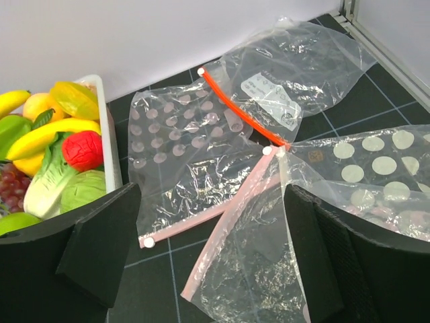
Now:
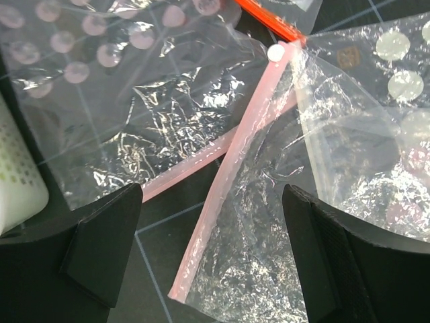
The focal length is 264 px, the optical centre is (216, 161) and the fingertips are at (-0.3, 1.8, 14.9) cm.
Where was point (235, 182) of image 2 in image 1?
[236, 224]
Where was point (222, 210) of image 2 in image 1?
[225, 241]
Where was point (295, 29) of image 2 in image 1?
[284, 140]
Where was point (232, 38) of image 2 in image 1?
[246, 143]
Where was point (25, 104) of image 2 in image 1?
[130, 170]
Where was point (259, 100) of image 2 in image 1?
[254, 175]
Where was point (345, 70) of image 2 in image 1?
[312, 163]
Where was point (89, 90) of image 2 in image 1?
[164, 166]
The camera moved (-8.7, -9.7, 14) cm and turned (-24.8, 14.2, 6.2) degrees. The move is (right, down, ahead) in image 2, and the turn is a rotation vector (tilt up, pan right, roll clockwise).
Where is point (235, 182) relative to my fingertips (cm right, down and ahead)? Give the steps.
In image 1: (236, 224)
Lens distortion: small
With the camera's turn undone = (236, 224) rotated by (24.8, -14.2, -6.2) degrees = (170, 109)
Disparity in y = 109 − 182 = -73 px
Pixels from centre = 109 − 161 = -52 px
Depth = (focal length × move down − pixels from centre × move ahead) ÷ disparity = (264 × (-9.7) − (-52) × 14) ÷ (-73) = (-2560.8 − (-728)) ÷ (-73) = -1832.8 ÷ (-73) = 25.1 cm
Right of the camera = (x − centre x) × depth ÷ focal length = (235 − 216) × 25.1 ÷ 264 = 1.8 cm
Down from the camera = (y − centre y) × depth ÷ focal length = (182 − 161) × 25.1 ÷ 264 = 2.0 cm
From the fingertips = (right, down, depth) − fingertips = (1.8, 2.0, 25.1) − (-0.3, 1.8, 14.9) = (2.1, 0.2, 10.2) cm
If I closed now, would that point be between the fingertips? no
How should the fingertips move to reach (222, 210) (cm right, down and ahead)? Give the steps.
In image 1: (225, 241)
Lens distortion: small
With the camera's turn undone = (225, 241) rotated by (24.8, -14.2, -6.2) degrees = (161, 126)
Disparity in y = 126 − 210 = -84 px
Pixels from centre = 126 − 161 = -35 px
Depth = (focal length × move down − pixels from centre × move ahead) ÷ disparity = (264 × (-9.7) − (-35) × 14) ÷ (-84) = (-2560.8 − (-490)) ÷ (-84) = -2070.8 ÷ (-84) = 24.7 cm
Right of the camera = (x − centre x) × depth ÷ focal length = (222 − 216) × 24.7 ÷ 264 = 0.6 cm
Down from the camera = (y − centre y) × depth ÷ focal length = (210 − 161) × 24.7 ÷ 264 = 4.6 cm
From the fingertips = (right, down, depth) − fingertips = (0.6, 4.6, 24.7) − (-0.3, 1.8, 14.9) = (0.9, 2.8, 9.8) cm
If I closed now, would that point be between the fingertips? no
